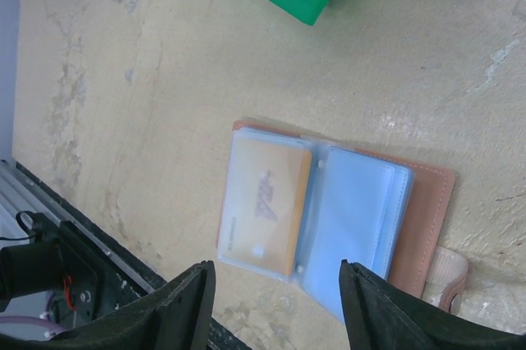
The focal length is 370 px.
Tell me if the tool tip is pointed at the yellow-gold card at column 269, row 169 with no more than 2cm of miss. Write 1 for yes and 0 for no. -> 0
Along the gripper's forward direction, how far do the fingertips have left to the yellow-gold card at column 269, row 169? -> approximately 0.095m
